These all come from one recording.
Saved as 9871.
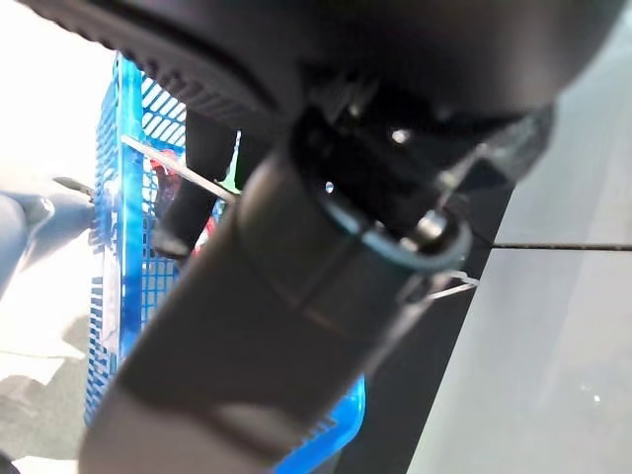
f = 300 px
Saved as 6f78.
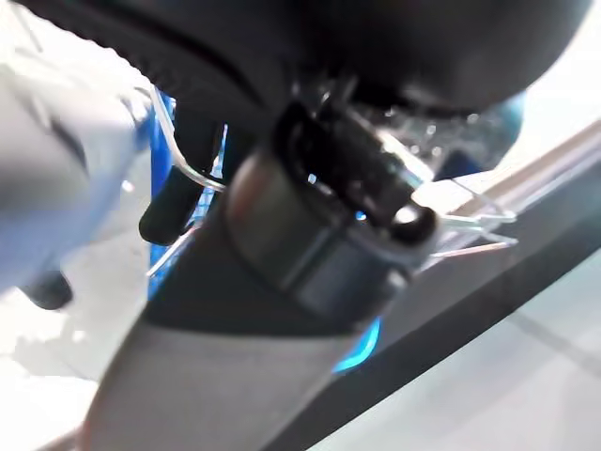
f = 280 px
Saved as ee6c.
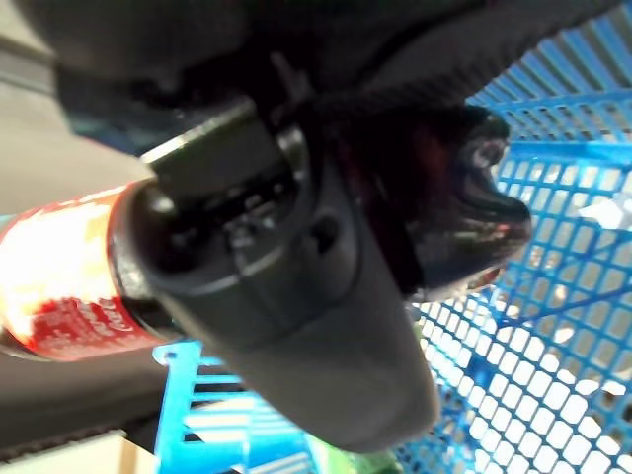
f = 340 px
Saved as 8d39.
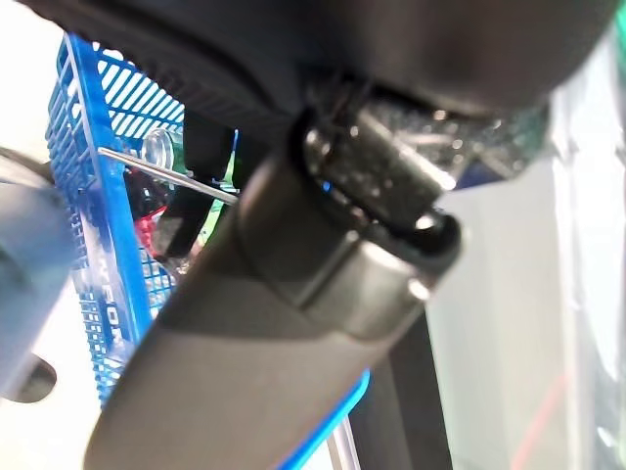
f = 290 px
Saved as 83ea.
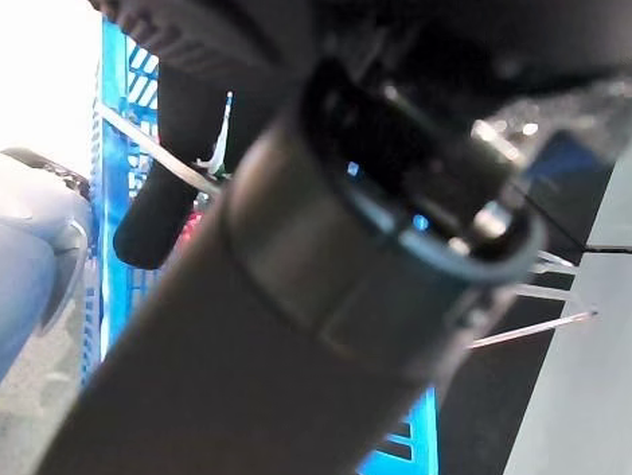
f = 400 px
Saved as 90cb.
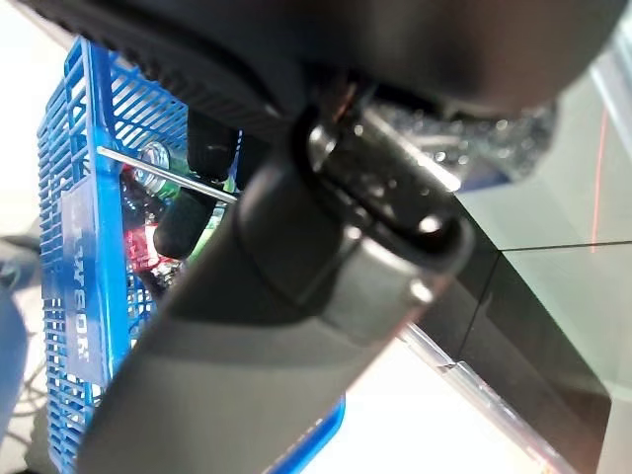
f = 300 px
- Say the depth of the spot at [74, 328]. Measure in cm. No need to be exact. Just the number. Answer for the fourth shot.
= 45
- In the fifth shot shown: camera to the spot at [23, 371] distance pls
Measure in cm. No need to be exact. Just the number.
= 42
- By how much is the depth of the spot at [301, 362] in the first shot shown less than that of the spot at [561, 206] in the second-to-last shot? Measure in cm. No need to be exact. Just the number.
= 51
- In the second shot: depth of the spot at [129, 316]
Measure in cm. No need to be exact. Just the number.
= 53
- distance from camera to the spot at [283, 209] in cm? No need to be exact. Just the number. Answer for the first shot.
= 4
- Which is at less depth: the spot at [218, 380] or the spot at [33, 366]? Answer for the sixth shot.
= spot at [218, 380]
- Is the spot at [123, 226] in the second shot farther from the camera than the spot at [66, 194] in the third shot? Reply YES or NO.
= NO.
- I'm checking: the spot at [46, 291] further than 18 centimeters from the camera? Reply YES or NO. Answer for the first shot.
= YES.
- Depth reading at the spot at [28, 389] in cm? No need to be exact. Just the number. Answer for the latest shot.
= 40
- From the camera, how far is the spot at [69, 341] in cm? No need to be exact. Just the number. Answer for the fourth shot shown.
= 45
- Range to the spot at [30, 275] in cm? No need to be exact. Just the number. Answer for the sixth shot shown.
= 40
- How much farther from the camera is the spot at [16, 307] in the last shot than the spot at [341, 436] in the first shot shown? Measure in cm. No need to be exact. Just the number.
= 8
